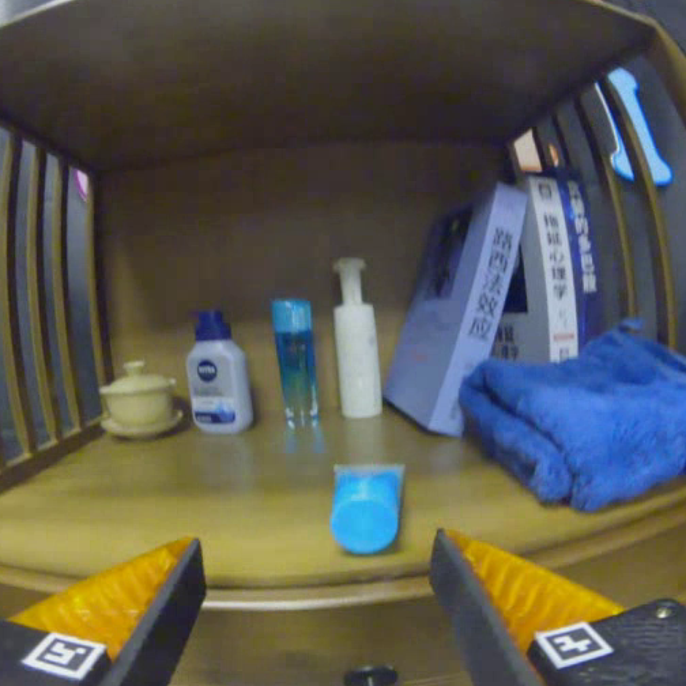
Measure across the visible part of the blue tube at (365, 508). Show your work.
Physical size ≈ 3.0 cm
Edges: (331, 508), (401, 510)
Apparent size = sqrt((401 - 331)^2 + (510 - 508)^2) = 70 px
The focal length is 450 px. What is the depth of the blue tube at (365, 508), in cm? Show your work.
Depth = focal length * physical size / apparent size = 450 * 3.0 / 70 = 19.3 cm
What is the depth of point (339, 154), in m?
0.489
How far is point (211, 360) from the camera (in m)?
0.427
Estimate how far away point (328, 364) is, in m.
0.518
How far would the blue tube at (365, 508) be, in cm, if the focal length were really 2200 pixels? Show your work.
Depth = focal length * physical size / apparent size = 2200 * 3.0 / 70 = 94.3 cm
